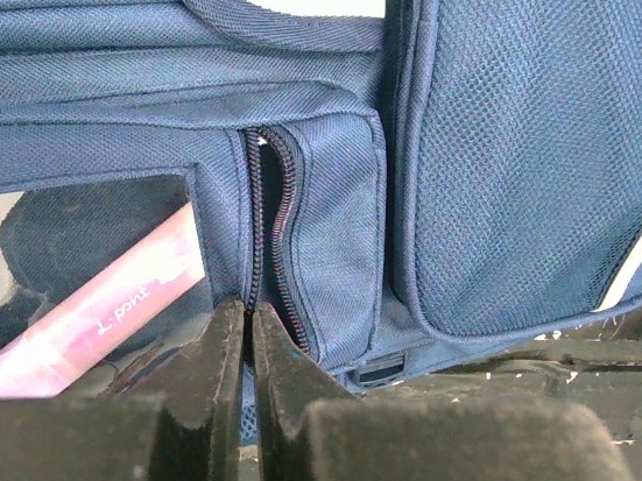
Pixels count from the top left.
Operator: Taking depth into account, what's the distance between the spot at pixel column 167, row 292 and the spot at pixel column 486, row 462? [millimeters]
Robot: 139
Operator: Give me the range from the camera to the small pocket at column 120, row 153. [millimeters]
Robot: 136
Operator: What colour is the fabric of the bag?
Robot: Blue
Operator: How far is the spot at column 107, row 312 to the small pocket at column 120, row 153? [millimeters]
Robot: 53
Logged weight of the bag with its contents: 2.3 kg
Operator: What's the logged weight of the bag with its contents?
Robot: 2.3 kg
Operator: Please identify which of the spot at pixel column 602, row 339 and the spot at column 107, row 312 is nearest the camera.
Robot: spot at column 107, row 312
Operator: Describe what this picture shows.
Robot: A close-up of a fabric bag with a partly open zip, a clear window with an item behind it, and dark gripper fingers at the bottom edge.
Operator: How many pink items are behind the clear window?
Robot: There is one pink item behind the clear window.
